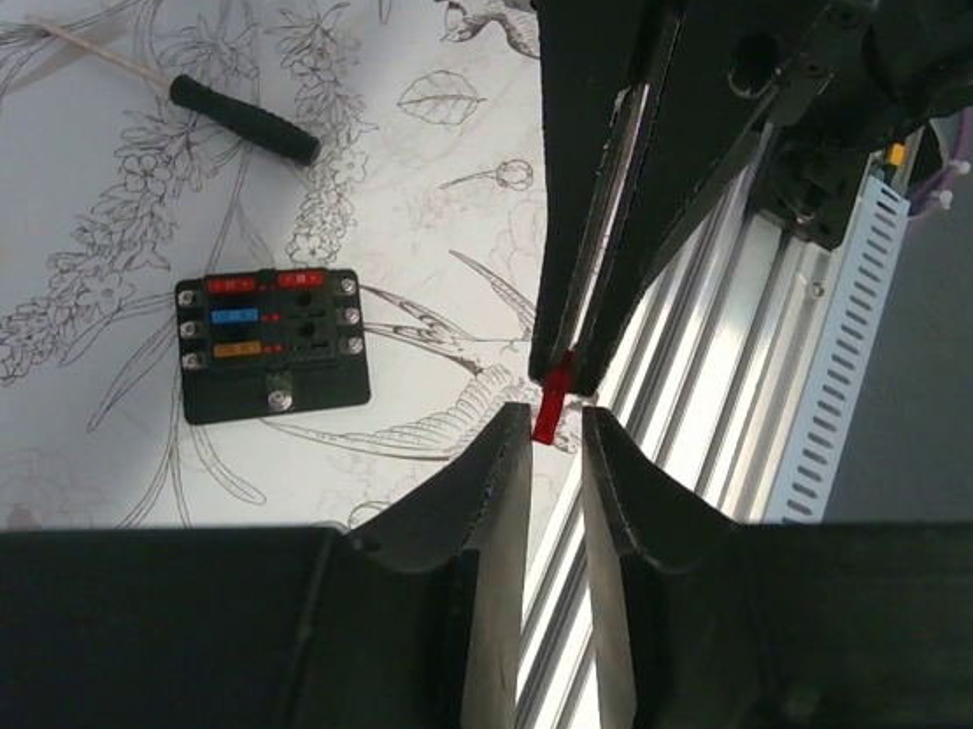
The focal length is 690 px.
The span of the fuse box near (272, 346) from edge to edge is 8.5 centimeters.
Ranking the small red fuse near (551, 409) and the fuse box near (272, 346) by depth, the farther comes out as the fuse box.
